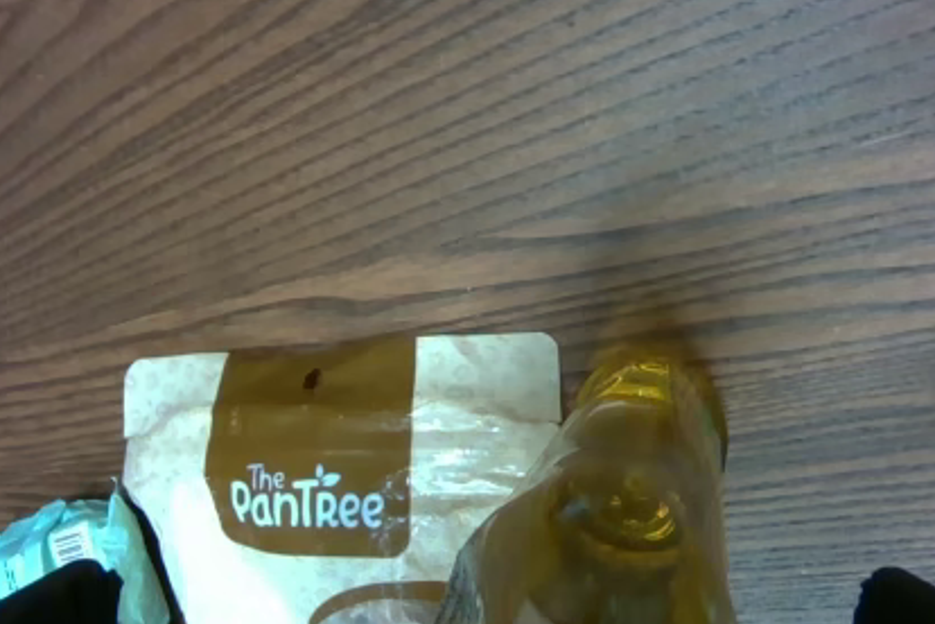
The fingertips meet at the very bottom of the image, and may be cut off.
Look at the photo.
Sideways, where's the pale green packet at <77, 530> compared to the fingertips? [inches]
From here, 5.8in to the left.
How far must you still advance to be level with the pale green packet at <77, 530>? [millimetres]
Still 126mm.
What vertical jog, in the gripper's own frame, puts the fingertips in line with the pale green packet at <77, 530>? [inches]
The gripper should go 3.7in down.
